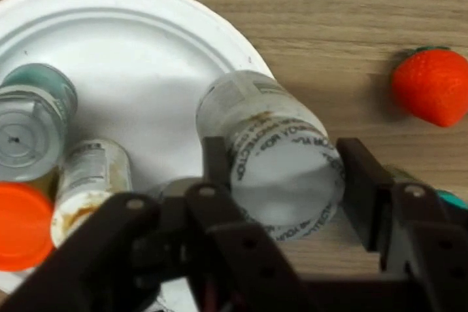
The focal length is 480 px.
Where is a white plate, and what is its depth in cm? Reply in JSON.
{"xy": [139, 44], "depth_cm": 28.1}
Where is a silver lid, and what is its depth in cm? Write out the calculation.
Position in the image: (14, 127)
Edge pixels: (16, 92), (16, 180)
Size in the image = 180 - 92 = 88 px
Actual size: about 4.4 cm
Depth = focal length * actual size / size in the image = 480 * 4.4 / 88 = 24.0 cm
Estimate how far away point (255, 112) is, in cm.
16.7
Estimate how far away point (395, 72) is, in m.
0.29
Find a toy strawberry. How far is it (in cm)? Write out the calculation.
Position in the image: (433, 78)
Edge pixels: (416, 116), (453, 51)
Size in the image = sqrt((453 - 416)^2 + (116 - 51)^2) = 75 px
Actual size: about 4.2 cm
Depth = focal length * actual size / size in the image = 480 * 4.2 / 75 = 26.9 cm
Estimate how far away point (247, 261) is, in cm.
9.2
